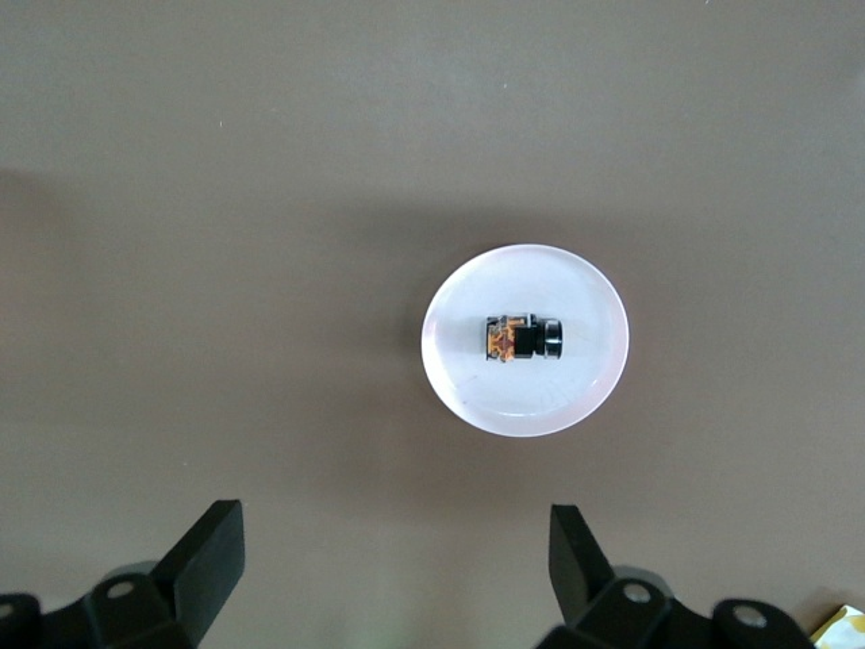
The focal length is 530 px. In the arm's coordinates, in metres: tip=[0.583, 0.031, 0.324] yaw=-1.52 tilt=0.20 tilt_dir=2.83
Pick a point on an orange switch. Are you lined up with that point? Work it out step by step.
Orange switch: pixel (521, 338)
Going straight down, the gripper lands at: (444, 288)
Gap right in the picture: about 0.067 m
Gap up in the picture: about -0.041 m
Picture right, in the arm's axes = (cos(yaw), sin(yaw)) = (cos(-1.52), sin(-1.52)) = (0.051, -0.999)
Picture up, in the arm's axes = (-sin(yaw), cos(yaw)) = (0.999, 0.051)
Move = gap right * picture right + gap up * picture up = 0.067 * (0.051, -0.999) + (-0.041) * (0.999, 0.051) = (-0.038, -0.069) m
Target = tip + move = (0.583, 0.031) + (-0.038, -0.069) = (0.545, -0.038) m
Distance to move = sqrt((-0.038)^2 + (-0.069)^2) = 0.079 m
Lined up (within 0.02 m)? 0.079 >= 0.02, so no
